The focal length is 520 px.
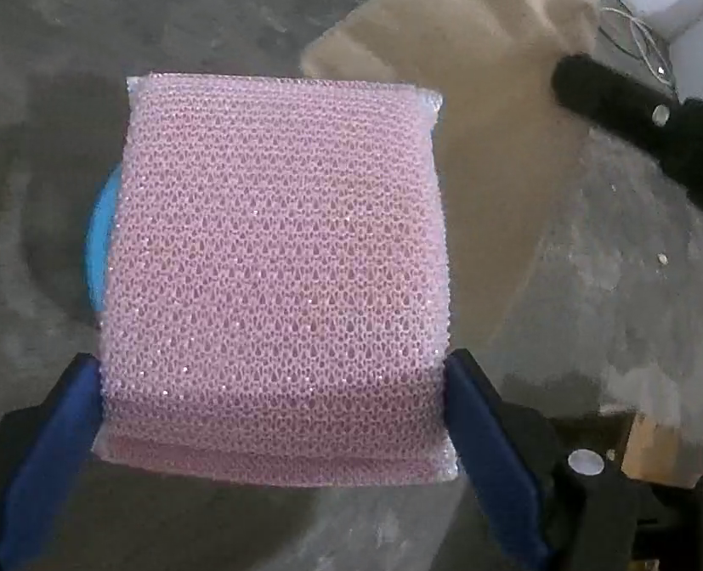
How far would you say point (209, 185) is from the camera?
118 millimetres

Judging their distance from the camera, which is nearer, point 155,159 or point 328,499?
point 155,159

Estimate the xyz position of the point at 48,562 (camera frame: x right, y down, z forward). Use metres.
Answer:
(-0.319, 0.325, 0.453)

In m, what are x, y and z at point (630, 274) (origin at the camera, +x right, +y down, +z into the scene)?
(0.513, -0.006, 0.861)

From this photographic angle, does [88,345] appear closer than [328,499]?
Yes

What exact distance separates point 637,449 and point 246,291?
23.68 inches

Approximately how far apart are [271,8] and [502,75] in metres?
0.67

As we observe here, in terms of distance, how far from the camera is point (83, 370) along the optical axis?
10.1 cm

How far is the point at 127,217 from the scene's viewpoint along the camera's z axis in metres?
0.11

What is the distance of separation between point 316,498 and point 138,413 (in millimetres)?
528

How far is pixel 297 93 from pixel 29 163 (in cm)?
55.2

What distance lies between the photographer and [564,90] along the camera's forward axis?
0.15 meters

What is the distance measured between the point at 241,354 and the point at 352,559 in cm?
57.5

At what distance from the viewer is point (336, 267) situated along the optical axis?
0.12m

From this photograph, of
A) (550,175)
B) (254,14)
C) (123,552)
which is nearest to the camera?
(550,175)

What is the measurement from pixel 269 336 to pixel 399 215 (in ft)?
0.14

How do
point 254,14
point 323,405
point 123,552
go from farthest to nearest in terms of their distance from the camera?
1. point 254,14
2. point 123,552
3. point 323,405

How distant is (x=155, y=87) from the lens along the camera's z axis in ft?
0.40

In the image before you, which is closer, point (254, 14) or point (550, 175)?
point (550, 175)

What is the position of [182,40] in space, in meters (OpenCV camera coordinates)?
(-0.228, -0.337, 0.636)

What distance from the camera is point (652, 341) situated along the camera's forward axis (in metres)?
0.85

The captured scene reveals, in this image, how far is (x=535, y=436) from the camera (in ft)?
0.29

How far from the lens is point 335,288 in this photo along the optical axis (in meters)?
0.12
